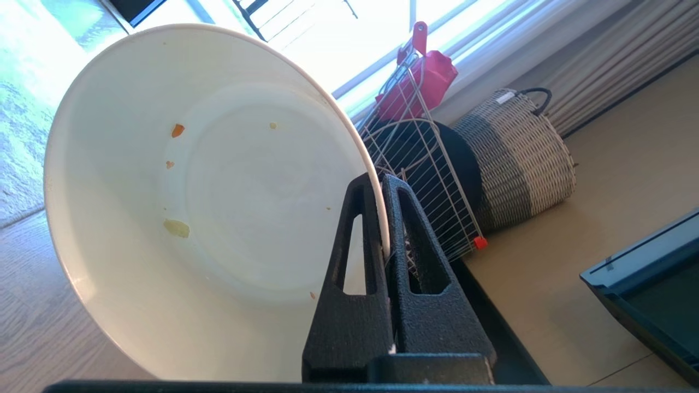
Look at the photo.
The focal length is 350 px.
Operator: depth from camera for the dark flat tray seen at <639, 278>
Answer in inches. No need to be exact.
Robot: Maybe 27 inches.
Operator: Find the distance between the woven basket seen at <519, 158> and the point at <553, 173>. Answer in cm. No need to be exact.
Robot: Just about 11 centimeters.
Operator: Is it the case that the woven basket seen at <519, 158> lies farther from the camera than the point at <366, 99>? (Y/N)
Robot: N
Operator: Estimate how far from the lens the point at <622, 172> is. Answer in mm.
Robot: The camera is 1036 millimeters from the point at <622, 172>.
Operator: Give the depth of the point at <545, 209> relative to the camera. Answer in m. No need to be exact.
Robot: It's roughly 1.12 meters from the lens.
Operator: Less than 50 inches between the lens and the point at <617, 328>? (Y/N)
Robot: Y
